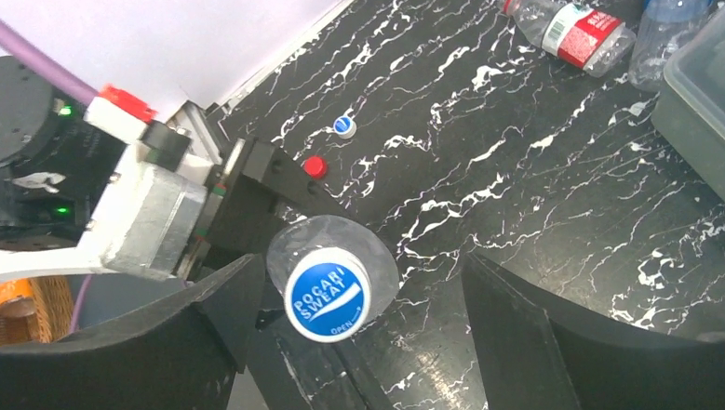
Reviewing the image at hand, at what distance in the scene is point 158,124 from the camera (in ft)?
0.51

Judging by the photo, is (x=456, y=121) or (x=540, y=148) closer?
(x=540, y=148)

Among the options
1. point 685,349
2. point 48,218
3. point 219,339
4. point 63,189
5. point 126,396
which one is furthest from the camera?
point 48,218

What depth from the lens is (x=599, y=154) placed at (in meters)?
0.47

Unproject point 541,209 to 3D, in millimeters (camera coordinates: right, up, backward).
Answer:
(214, -6, -479)

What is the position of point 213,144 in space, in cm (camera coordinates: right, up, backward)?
(-25.2, 10.2, -68.6)

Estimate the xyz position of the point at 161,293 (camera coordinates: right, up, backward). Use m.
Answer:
(-0.319, -0.140, -0.638)

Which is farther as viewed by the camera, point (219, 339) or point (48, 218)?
point (48, 218)

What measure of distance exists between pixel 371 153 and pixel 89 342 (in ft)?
1.71

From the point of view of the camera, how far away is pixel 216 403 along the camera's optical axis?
104 millimetres

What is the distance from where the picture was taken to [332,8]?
675 millimetres

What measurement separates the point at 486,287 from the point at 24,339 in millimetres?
853

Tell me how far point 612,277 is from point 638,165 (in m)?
0.13

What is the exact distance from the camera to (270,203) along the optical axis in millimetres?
244

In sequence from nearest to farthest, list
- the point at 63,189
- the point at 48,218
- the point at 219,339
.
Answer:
the point at 219,339
the point at 63,189
the point at 48,218

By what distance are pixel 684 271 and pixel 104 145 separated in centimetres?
52.5

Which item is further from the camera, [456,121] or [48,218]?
[456,121]

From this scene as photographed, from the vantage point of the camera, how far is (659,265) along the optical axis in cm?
42.4

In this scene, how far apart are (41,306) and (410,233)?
59.3 centimetres

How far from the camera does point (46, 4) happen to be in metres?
0.50

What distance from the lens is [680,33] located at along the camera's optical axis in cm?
44.0

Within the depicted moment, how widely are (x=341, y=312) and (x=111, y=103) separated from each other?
0.11m

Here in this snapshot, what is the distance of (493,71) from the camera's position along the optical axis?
0.55 meters
